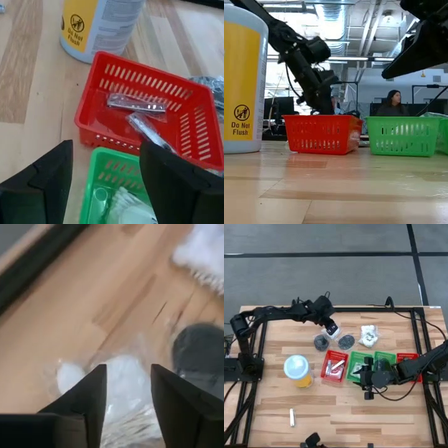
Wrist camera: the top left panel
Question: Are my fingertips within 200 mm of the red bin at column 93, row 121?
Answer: Yes

